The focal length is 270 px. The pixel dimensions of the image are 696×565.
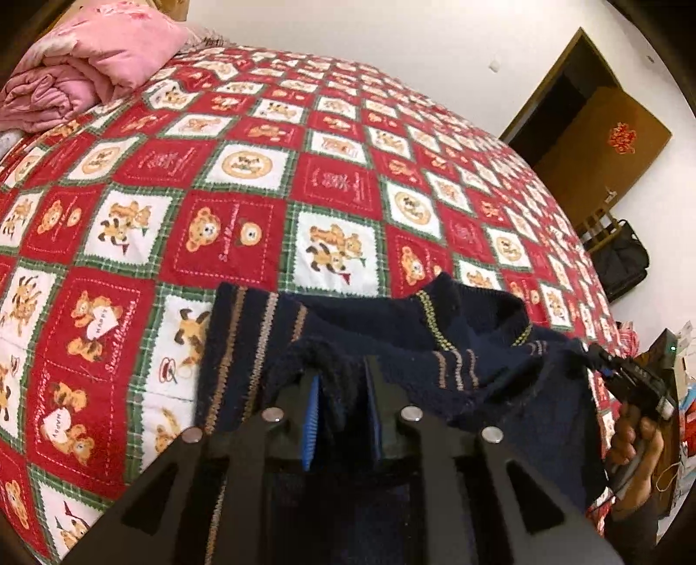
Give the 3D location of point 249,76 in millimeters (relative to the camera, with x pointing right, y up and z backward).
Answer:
(-195, 474, -400)

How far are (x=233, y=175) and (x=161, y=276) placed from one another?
0.398 feet

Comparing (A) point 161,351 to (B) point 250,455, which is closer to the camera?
(B) point 250,455

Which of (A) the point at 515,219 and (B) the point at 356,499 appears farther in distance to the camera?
(A) the point at 515,219

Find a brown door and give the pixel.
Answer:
(609,144)

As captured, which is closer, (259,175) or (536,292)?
(259,175)

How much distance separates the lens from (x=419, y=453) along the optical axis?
6.1 cm

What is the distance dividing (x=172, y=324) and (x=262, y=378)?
0.079 m

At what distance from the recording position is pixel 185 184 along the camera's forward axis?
8.02 inches

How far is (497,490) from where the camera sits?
4.2 centimetres

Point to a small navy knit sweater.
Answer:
(435,348)

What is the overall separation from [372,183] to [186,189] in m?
0.203

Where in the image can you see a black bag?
(622, 261)

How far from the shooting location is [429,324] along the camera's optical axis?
0.208m

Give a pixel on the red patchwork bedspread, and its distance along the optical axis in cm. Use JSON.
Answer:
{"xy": [261, 209], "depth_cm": 21.6}

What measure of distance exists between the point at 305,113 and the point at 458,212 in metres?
0.294

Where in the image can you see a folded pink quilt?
(87,65)

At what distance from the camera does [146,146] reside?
0.685 ft

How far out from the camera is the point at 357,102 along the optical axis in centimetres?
46.9

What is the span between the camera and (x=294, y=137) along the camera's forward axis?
0.296 m

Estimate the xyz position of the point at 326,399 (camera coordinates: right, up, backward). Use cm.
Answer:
(-0.5, -3.9, -9.6)

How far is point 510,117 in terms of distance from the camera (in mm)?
1499
